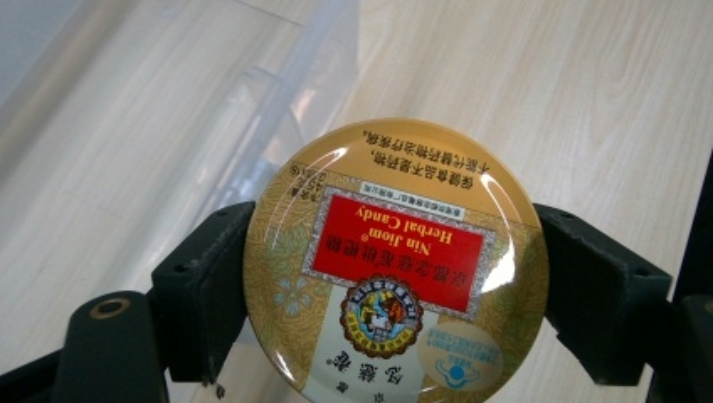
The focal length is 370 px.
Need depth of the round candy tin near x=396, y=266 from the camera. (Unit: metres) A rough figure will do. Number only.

0.08

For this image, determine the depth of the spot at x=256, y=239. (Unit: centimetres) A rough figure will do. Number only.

8

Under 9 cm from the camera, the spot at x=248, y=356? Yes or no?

no

